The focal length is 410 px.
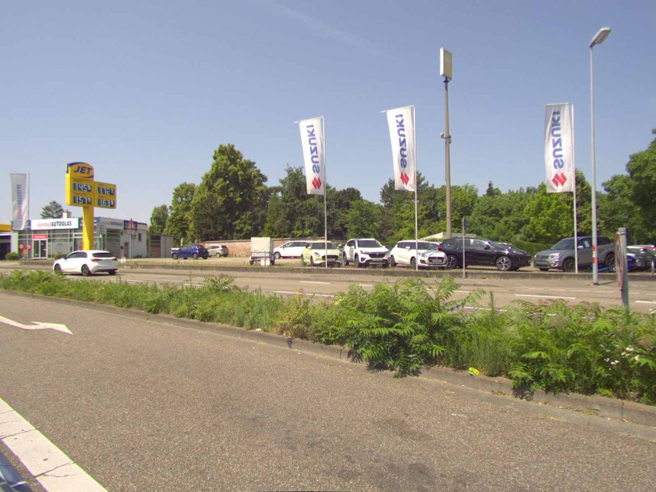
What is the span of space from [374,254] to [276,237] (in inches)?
1669

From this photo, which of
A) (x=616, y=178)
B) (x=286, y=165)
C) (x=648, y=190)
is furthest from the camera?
(x=286, y=165)

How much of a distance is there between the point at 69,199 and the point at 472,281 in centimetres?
3043

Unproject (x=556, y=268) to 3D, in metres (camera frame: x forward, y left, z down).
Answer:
(20.62, -11.18, 1.09)

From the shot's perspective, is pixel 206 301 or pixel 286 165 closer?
pixel 206 301

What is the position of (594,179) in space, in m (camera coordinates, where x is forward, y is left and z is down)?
(17.41, -10.99, -2.67)

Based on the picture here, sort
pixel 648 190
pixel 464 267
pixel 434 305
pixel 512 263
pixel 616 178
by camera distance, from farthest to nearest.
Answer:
pixel 616 178 → pixel 648 190 → pixel 512 263 → pixel 464 267 → pixel 434 305

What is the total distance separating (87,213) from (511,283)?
3181 centimetres

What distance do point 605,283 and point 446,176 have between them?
11.3m

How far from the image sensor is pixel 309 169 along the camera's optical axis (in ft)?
68.8

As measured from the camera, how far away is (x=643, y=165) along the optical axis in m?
21.3

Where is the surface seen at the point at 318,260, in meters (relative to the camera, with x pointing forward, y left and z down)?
(22.03, 0.54, 0.74)

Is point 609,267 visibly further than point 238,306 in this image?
Yes

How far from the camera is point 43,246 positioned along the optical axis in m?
52.0

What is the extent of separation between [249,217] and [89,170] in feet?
113

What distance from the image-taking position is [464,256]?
744 inches

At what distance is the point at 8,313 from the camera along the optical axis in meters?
9.63

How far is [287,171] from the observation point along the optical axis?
4965 centimetres

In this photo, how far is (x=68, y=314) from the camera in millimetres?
9450

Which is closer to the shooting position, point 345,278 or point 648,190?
point 345,278

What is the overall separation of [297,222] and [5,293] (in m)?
36.1

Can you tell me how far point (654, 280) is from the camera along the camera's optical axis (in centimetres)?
1950

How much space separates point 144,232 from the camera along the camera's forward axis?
5334 cm
